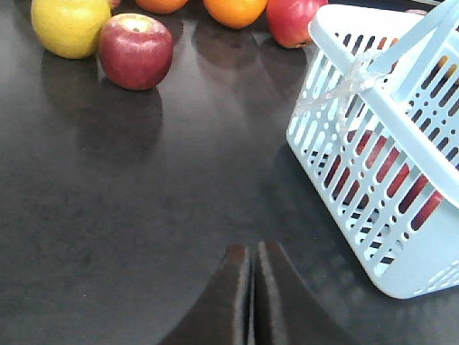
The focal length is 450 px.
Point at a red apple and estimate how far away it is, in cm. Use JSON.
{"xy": [136, 47], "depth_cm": 46.6}
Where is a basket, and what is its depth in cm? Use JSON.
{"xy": [426, 153], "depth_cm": 30.7}
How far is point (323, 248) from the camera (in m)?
0.422
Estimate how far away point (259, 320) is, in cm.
9.7
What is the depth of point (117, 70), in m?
0.479
